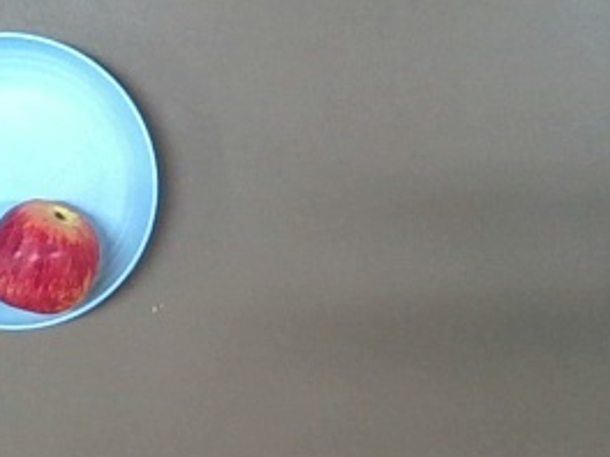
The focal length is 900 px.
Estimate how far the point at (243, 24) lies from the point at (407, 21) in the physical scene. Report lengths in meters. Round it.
approx. 0.11 meters
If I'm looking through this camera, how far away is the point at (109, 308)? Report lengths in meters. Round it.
approx. 0.62 meters
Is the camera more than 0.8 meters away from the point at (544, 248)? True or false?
false
